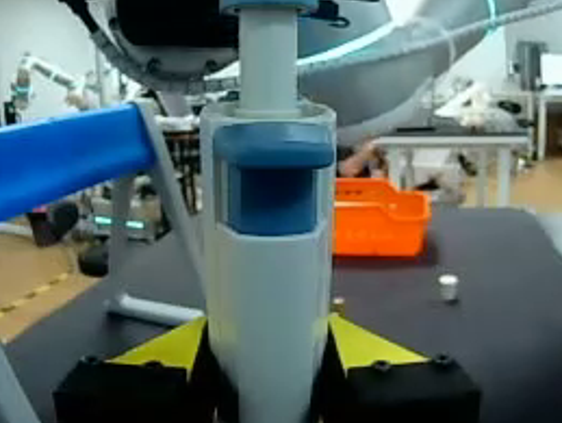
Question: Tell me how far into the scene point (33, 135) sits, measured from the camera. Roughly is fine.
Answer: 329 millimetres

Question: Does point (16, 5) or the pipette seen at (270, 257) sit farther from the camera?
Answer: point (16, 5)

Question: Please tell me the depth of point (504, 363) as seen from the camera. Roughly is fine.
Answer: 420 millimetres

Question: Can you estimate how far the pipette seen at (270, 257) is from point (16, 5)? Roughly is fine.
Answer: 5908 millimetres

